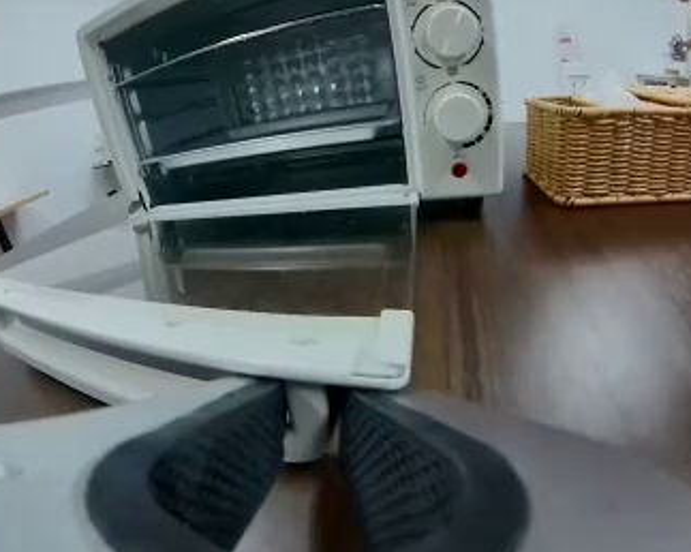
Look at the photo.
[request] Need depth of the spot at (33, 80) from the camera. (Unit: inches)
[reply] approx. 59.0 inches
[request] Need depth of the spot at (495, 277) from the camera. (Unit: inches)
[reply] approx. 8.1 inches
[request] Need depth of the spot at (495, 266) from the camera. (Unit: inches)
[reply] approx. 8.5 inches
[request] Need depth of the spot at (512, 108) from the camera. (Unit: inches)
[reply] approx. 114.8 inches
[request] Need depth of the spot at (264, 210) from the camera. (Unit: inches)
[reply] approx. 12.0 inches
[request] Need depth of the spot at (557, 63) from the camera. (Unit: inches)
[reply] approx. 99.9 inches
